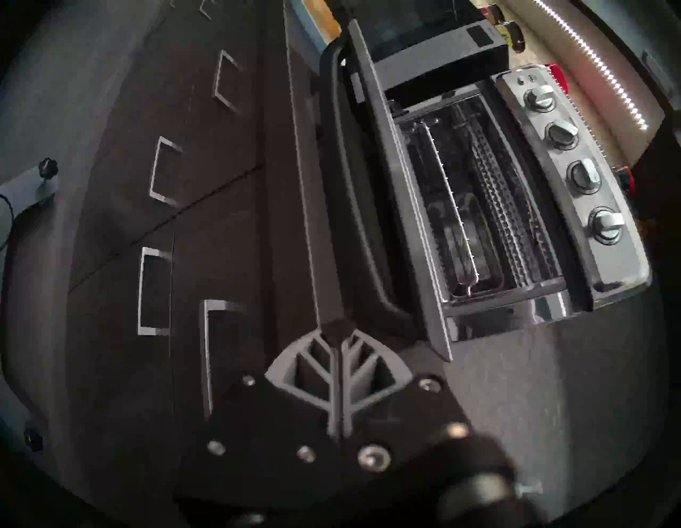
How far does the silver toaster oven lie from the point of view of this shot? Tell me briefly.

Estimated at 19.4 inches.

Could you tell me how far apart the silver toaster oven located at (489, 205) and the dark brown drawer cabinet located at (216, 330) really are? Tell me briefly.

roughly 20.4 inches

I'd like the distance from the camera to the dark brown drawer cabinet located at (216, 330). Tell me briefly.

The depth is 8.8 inches.

